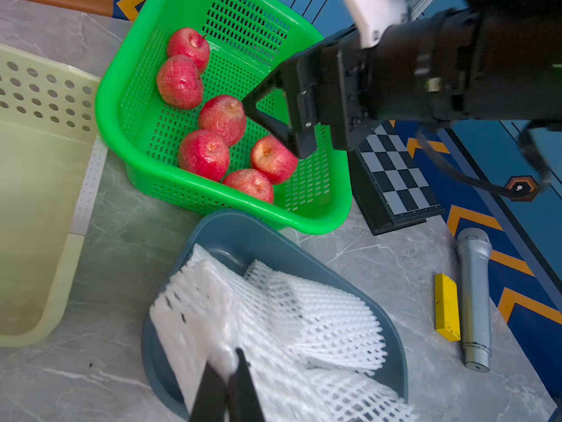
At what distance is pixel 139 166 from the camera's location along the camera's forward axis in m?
0.201

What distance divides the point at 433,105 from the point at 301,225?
0.128 meters

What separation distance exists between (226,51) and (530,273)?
25.66 inches

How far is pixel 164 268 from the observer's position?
270mm

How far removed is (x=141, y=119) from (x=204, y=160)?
3.90 inches

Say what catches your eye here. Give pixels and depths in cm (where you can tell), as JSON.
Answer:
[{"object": "empty foam net", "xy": [204, 301]}, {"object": "grey-blue tray", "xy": [227, 226], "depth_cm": 27.6}]

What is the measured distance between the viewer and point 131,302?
240mm

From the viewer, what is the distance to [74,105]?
0.781 feet

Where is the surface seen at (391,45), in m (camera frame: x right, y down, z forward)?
(0.068, -0.099, 0.194)

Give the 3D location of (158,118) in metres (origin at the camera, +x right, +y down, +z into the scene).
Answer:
(-0.161, -0.114, 0.343)

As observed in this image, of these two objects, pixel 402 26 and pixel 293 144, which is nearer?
pixel 402 26

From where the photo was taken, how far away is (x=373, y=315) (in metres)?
0.295

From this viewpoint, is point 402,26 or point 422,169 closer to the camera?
point 402,26

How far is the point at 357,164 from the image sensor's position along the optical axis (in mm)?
499

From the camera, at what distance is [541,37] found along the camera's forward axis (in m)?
0.157

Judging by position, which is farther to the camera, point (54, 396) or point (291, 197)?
point (291, 197)

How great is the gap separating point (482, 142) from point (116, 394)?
2.305 ft

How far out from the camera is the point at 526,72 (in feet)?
0.531
